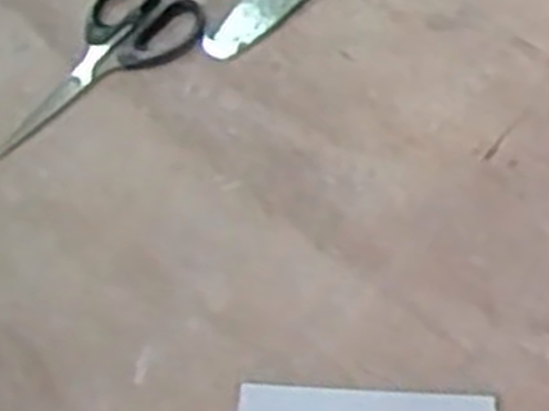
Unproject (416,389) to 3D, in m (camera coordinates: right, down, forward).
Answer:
(0.061, 0.079, 0.473)

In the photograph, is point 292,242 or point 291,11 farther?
point 291,11

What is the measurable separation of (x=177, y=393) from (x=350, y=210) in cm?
12.0

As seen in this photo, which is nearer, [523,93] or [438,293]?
[438,293]

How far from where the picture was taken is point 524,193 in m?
0.524

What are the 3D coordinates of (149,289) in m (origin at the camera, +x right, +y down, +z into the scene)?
(-0.058, 0.039, 0.517)

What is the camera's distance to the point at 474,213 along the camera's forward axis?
521 mm

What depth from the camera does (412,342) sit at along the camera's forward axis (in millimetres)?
487

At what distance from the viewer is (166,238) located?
533 mm

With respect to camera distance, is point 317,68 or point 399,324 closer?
point 399,324

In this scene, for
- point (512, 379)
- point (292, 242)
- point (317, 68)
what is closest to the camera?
point (512, 379)

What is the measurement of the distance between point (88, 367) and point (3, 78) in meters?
0.189

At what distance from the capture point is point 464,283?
50.0 cm

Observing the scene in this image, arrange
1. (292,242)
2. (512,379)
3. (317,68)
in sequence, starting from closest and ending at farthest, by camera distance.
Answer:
(512,379)
(292,242)
(317,68)

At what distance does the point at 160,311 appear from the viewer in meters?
0.509

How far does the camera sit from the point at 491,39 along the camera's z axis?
0.578 m

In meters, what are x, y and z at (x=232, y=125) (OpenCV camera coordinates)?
(-0.021, -0.040, 0.563)

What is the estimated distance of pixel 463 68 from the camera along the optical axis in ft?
1.868

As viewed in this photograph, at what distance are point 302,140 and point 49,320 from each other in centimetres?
15.1

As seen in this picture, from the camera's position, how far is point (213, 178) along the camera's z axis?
547 millimetres

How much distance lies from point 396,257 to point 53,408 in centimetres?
16.8

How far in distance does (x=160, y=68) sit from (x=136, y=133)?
0.137 feet

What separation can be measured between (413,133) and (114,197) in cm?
15.1
